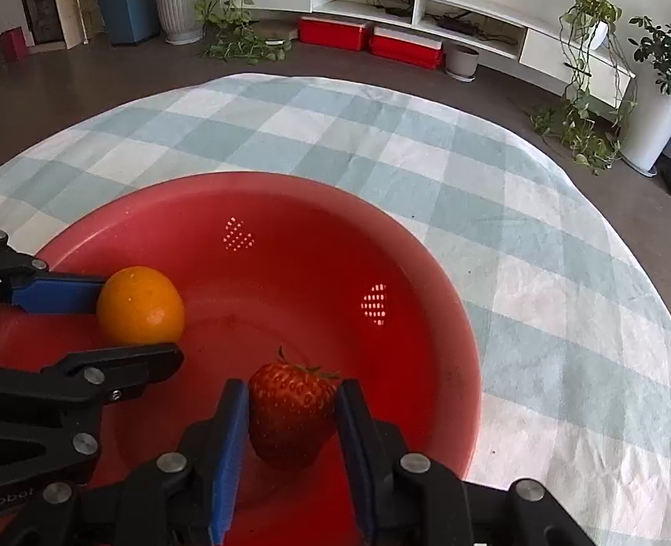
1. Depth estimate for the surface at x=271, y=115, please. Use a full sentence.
Looking through the camera, the surface at x=271, y=115 is about 33 cm away.
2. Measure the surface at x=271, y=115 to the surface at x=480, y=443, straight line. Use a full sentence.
The real-world distance between the surface at x=271, y=115 and the surface at x=480, y=443 is approximately 31 cm.
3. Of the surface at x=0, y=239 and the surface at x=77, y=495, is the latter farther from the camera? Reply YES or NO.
NO
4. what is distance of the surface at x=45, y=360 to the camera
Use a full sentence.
Along the camera's viewing axis, the surface at x=45, y=360 is 13 cm out.
